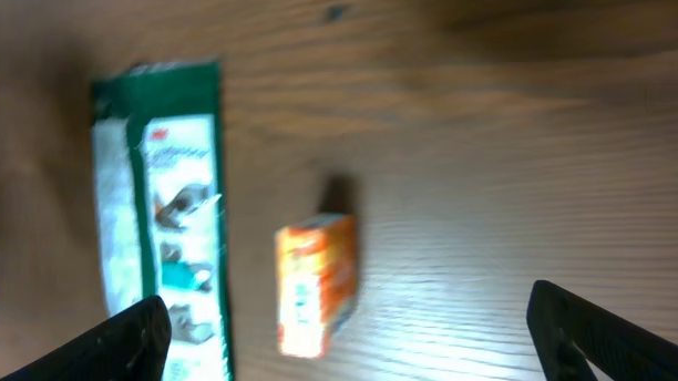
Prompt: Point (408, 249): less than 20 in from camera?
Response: yep

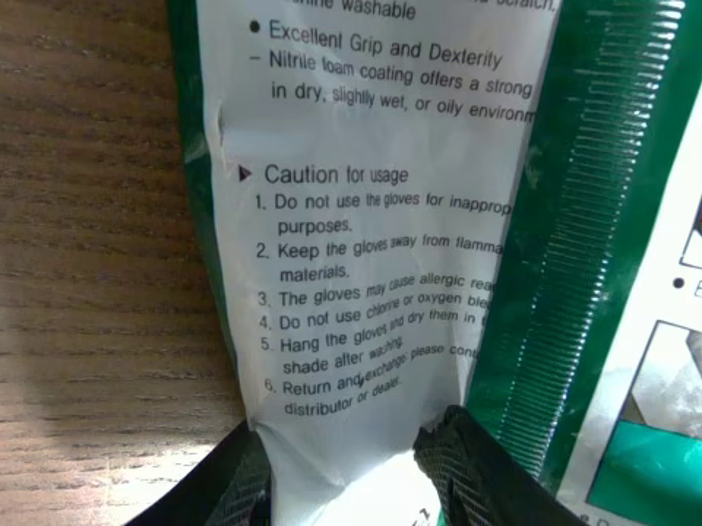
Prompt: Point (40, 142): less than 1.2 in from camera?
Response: nope

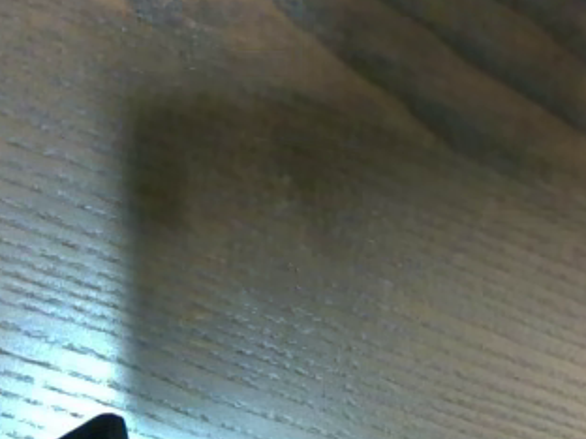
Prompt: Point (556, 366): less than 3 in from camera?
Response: nope

